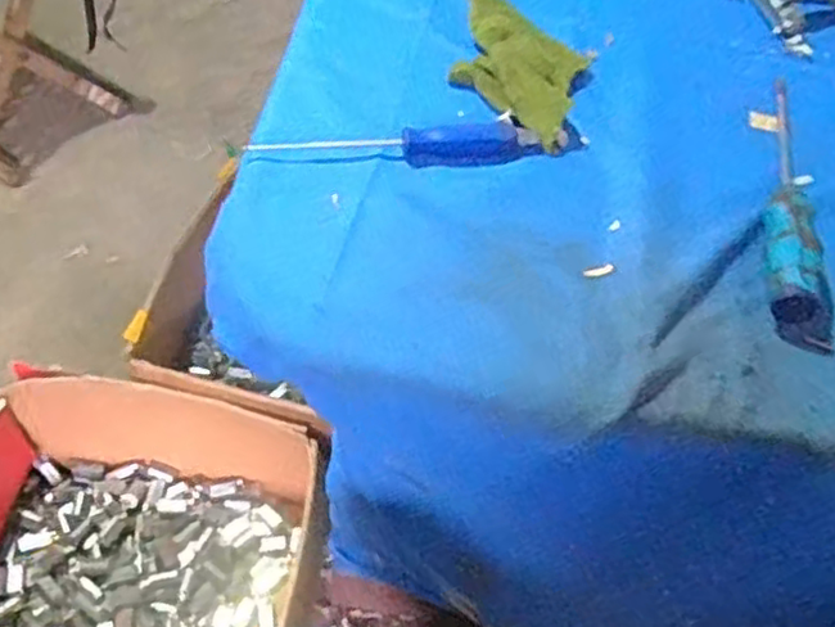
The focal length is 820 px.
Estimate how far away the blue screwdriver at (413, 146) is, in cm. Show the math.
Edge pixels: (242, 150), (523, 128)
Physical span parallel to the image plane ≈ 18.7 cm
Span in pixels = √((523 − 242)² + (150 − 128)²) = 282 px
Distance from the camera = focal length × physical span / span in pixels = 820 × 18.7 / 282 = 54.4 cm
